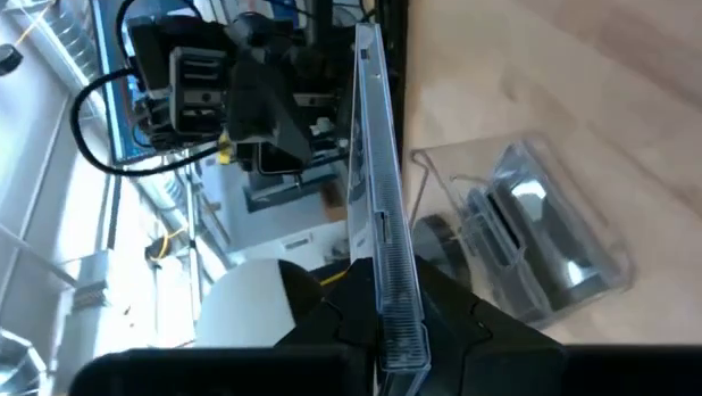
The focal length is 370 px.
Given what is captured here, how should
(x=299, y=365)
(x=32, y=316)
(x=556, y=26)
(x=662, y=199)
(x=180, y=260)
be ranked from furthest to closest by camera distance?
(x=180, y=260)
(x=32, y=316)
(x=556, y=26)
(x=662, y=199)
(x=299, y=365)

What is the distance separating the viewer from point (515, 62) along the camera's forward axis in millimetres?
314

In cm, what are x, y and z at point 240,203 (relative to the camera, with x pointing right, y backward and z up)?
(-142.2, -471.7, -6.7)

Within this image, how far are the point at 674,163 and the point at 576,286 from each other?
0.423 ft

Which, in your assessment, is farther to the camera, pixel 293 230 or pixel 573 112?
pixel 293 230

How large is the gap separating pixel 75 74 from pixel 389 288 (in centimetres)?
426.5

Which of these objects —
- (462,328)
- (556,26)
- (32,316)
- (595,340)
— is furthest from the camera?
(32,316)

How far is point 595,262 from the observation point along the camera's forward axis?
0.273 meters

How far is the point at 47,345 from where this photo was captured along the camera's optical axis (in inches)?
101.84

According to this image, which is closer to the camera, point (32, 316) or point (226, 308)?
point (226, 308)

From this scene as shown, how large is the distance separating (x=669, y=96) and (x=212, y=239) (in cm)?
475.7

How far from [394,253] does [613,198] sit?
0.783ft

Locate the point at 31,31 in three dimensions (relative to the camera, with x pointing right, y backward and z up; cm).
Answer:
(-270.1, -308.6, 140.5)

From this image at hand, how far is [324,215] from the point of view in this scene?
15.836 ft

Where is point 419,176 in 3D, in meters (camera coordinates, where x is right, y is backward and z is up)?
(0.114, -0.614, 0.035)

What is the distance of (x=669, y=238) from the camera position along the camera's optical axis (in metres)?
0.221

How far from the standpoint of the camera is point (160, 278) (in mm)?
3823

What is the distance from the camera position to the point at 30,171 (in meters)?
2.817

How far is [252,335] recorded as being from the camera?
48.9cm

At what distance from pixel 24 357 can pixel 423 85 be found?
3.014 meters

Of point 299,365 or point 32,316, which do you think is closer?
point 299,365

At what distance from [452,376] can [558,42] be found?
279 millimetres

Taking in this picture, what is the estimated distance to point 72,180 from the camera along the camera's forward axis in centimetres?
323.1
